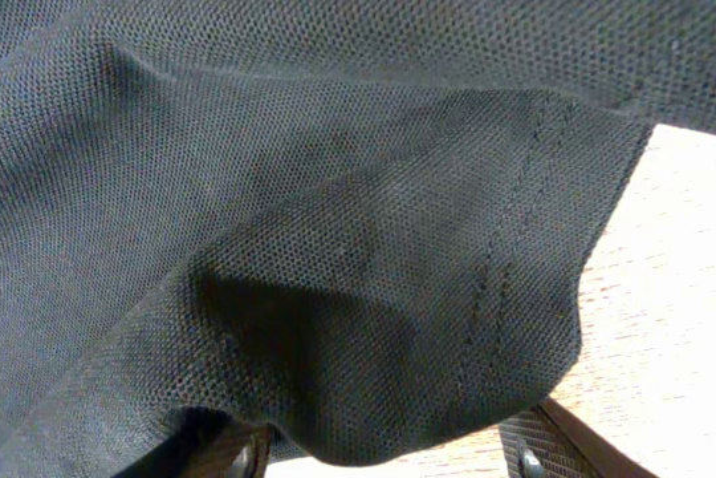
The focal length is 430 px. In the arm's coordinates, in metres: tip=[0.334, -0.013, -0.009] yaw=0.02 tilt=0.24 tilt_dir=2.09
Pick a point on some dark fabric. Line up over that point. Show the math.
Dark fabric: at (298, 185)
Where the gripper would land: (392, 395)
Error right in the picture ≈ -0.018 m
Error up in the picture ≈ 0.046 m
Picture right, in the arm's axes = (cos(yaw), sin(yaw)) = (cos(0.02), sin(0.02)) = (1.000, 0.020)
Picture up, in the arm's axes = (-sin(yaw), cos(yaw)) = (-0.020, 1.000)
Move = error right · picture right + error up · picture up = -0.018 · (1.000, 0.020) + 0.046 · (-0.020, 1.000) = (-0.019, 0.046) m
New position = tip + move = (0.334, -0.013) + (-0.019, 0.046) = (0.315, 0.033) m
Length of the move = √((-0.019)² + 0.046²) = 0.050 m
Lined up already (within 0.02 m)? 0.050 ≥ 0.02, so no
